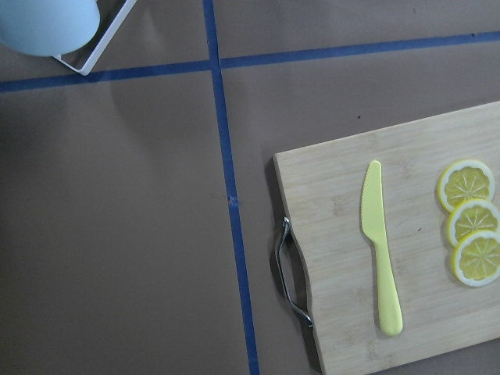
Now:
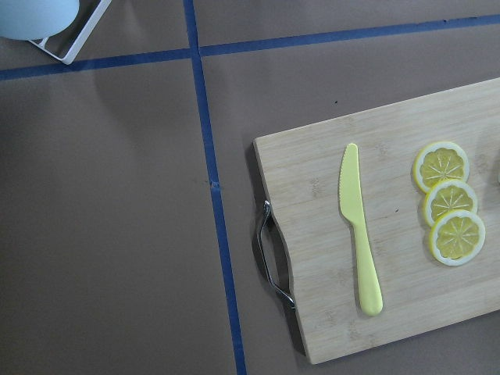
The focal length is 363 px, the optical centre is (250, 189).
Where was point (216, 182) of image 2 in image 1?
[234, 197]
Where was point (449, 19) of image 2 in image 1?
[478, 31]
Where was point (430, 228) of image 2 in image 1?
[454, 248]
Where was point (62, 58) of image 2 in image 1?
[79, 70]
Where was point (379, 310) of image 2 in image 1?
[399, 330]
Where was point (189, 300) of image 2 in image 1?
[205, 317]
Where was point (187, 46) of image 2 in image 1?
[207, 58]
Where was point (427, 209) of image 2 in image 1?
[451, 229]
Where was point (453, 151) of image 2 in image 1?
[479, 170]
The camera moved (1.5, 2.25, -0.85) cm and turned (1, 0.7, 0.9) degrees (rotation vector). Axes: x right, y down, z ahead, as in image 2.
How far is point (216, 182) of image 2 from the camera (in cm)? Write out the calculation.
In image 1: (234, 197)
Lens distortion: small
Without the rotation = (234, 197) rotated by (-1, -0.7, -0.9) degrees = (230, 204)
Shift in y = 204 - 182 = 22 px
Pixels from centre = 204 - 189 = 15 px
Depth = (focal length × move down - pixels from centre × move ahead) / shift = (363 × 2.25 - 15 × (-0.85)) / 22 = (816.75 - (-12.75)) / 22 = 829.5 / 22 = 37.7 cm
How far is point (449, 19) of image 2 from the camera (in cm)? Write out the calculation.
In image 1: (478, 31)
Lens distortion: small
Without the rotation = (478, 31) rotated by (-1, -0.7, -0.9) degrees = (468, 36)
Shift in x = 468 - 449 = 19 px
Pixels from centre = 468 - 250 = 218 px
Depth = (focal length × move right - pixels from centre × move ahead) / shift = (363 × 1.5 - 218 × (-0.85)) / 19 = (544.5 - (-185.3)) / 19 = 729.8 / 19 = 38.4 cm
